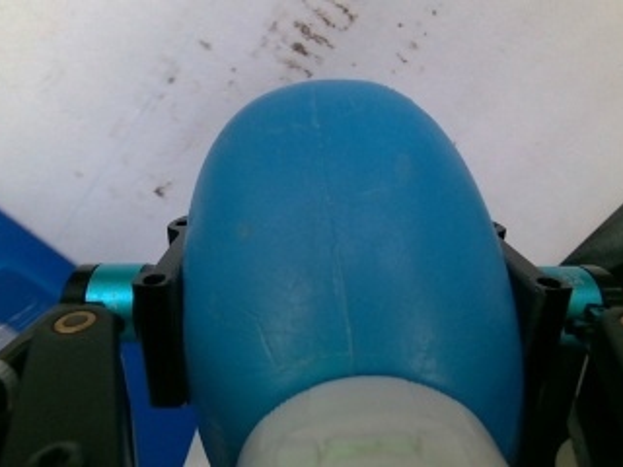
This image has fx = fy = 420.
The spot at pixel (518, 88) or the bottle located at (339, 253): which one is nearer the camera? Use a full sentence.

Of the spot at pixel (518, 88) and the bottle located at (339, 253), the camera is closer to the bottle located at (339, 253).

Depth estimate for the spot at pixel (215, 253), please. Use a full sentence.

Seen from the camera, the spot at pixel (215, 253) lies at a depth of 0.076 meters.

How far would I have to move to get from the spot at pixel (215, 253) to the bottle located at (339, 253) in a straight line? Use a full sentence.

Measured point to point, the spot at pixel (215, 253) and the bottle located at (339, 253) are 0.023 meters apart.

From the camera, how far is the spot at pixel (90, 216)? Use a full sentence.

The range from the camera to the spot at pixel (90, 216) is 0.297 meters.

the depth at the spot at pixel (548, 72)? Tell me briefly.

The spot at pixel (548, 72) sits 0.277 meters from the camera.

